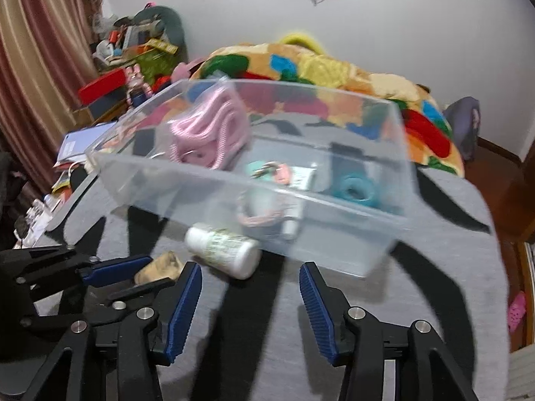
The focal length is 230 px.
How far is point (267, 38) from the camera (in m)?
1.318
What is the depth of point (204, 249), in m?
0.156
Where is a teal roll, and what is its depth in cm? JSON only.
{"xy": [353, 188], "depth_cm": 19.4}
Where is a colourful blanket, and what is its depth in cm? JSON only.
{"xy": [329, 68], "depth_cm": 65.6}
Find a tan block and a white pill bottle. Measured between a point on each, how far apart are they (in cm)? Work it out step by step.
Tan block: at (158, 267), depth ≈ 16.6 cm
White pill bottle: at (223, 248), depth ≈ 15.2 cm
Gap across the image ≈ 5.6 cm
Depth gap = 16.6 − 15.2 = 1.4 cm
Straight-line distance = √(gap across the image² + depth gap²) = √(5.6² + 1.4²) = 5.8 cm
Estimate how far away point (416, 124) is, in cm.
46.2
